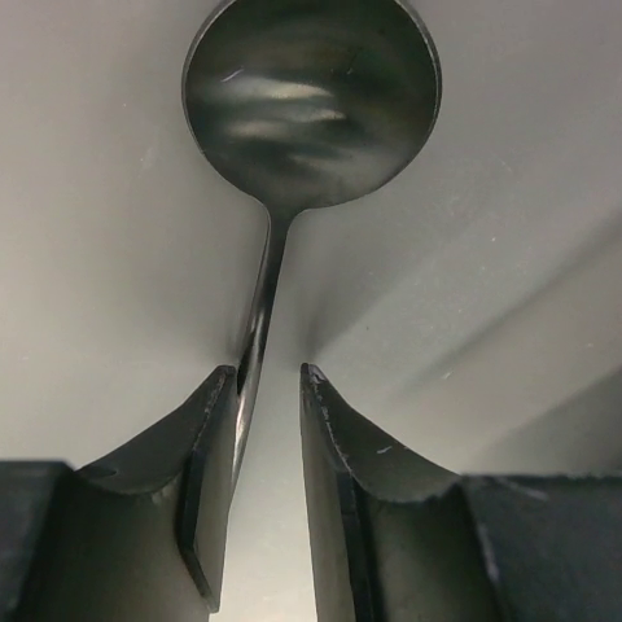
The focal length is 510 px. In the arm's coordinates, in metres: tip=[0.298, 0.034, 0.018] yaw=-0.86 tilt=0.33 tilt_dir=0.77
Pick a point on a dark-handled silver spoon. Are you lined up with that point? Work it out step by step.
Dark-handled silver spoon: at (312, 96)
Going straight down, the gripper lands at: (266, 366)
Offset right in the picture ~ 0.010 m
Offset up in the picture ~ 0.079 m
Picture right, in the arm's axes = (cos(yaw), sin(yaw)) = (cos(-0.86), sin(-0.86)) = (0.652, -0.758)
Picture up, in the arm's axes = (-sin(yaw), cos(yaw)) = (0.758, 0.652)
Move = offset right * picture right + offset up * picture up = 0.010 * (0.652, -0.758) + 0.079 * (0.758, 0.652) = (0.066, 0.044) m
Goal = tip + move = (0.298, 0.034) + (0.066, 0.044) = (0.364, 0.078) m
Distance to move = sqrt(0.066**2 + 0.044**2) = 0.079 m
Lined up (within 0.02 m)? 0.079 >= 0.02, so no
